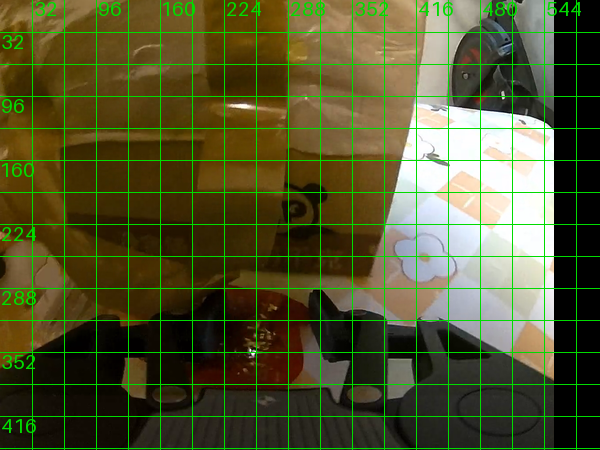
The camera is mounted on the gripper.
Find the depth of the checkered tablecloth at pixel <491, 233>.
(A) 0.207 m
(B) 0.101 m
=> A
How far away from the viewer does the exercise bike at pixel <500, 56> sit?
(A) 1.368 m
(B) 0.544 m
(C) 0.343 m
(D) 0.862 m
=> D
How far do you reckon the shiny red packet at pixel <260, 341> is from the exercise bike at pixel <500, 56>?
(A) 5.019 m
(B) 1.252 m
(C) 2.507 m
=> B
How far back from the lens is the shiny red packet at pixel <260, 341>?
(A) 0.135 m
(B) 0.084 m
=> A
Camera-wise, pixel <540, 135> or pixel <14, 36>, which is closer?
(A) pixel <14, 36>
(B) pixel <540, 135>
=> A
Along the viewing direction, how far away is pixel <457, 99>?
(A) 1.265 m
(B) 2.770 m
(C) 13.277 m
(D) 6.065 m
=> A
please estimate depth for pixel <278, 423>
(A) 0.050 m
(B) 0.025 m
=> A
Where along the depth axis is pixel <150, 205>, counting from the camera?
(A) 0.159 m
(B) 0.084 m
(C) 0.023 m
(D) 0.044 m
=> A
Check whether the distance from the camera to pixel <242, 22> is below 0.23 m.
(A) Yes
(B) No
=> A
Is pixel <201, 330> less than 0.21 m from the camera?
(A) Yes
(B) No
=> A
